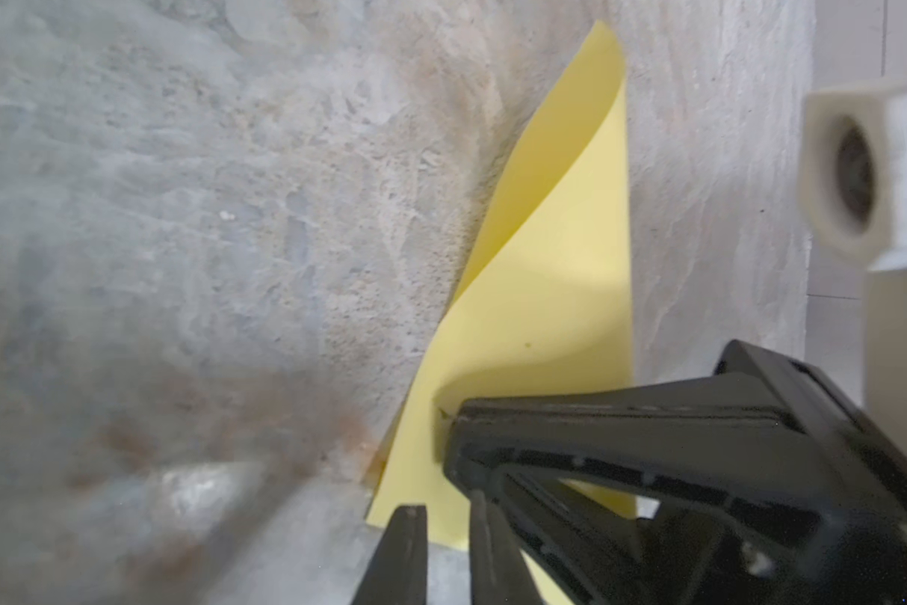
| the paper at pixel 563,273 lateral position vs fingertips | 3.1 centimeters to the right |
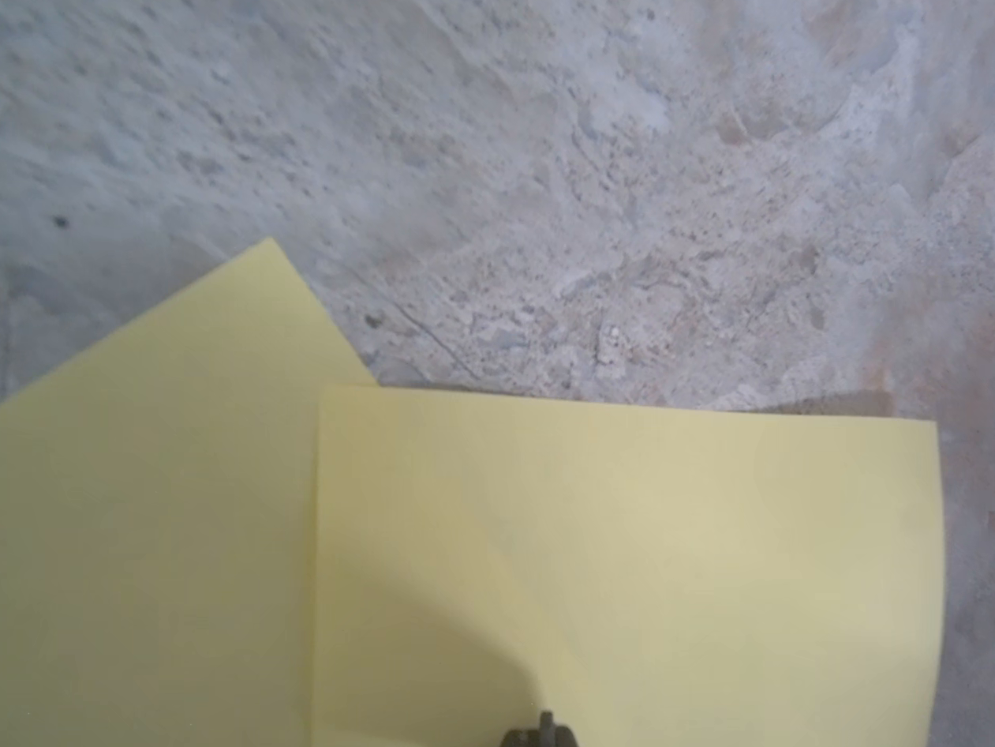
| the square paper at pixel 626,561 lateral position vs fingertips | 1.6 centimeters to the right |
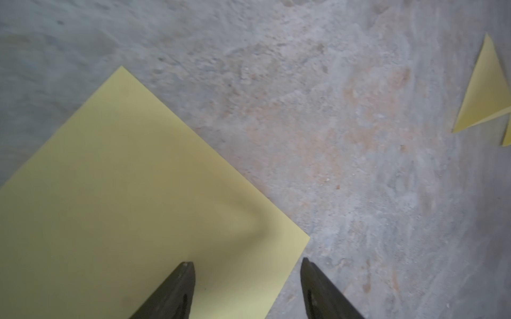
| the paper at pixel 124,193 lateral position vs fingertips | 5.5 centimeters to the left |
